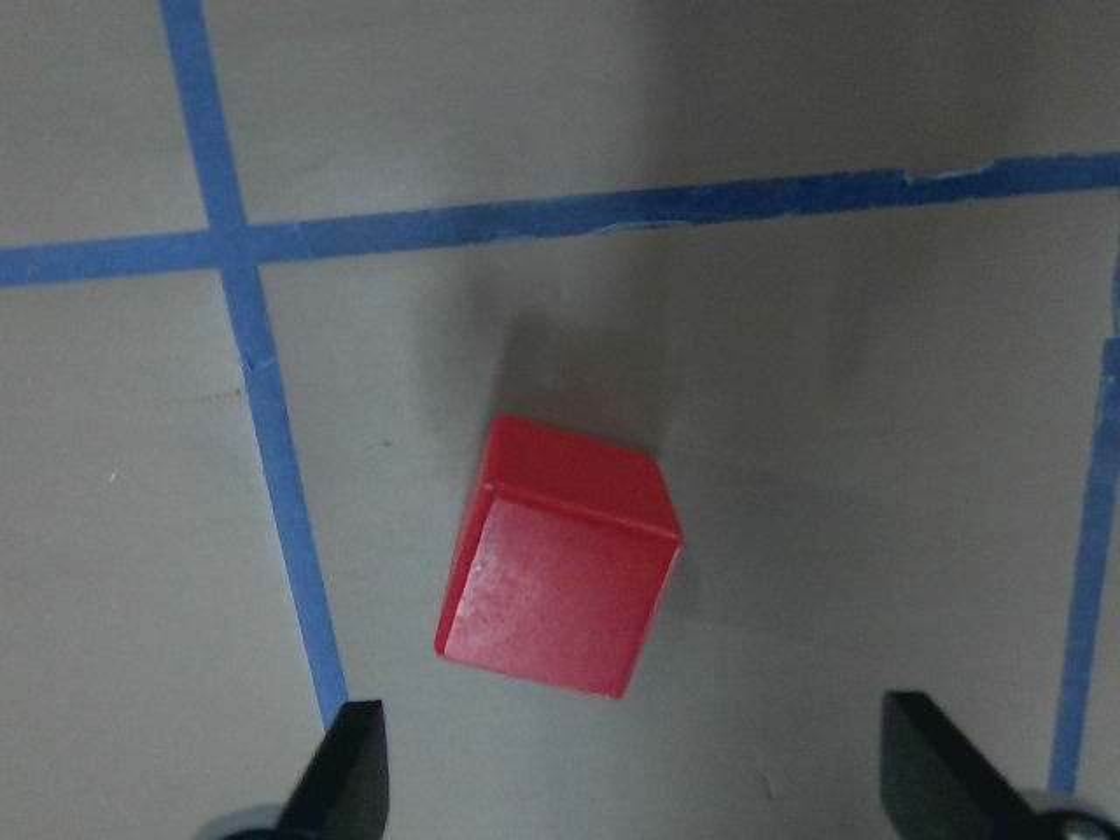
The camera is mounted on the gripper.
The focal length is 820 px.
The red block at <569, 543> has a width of 5 cm.
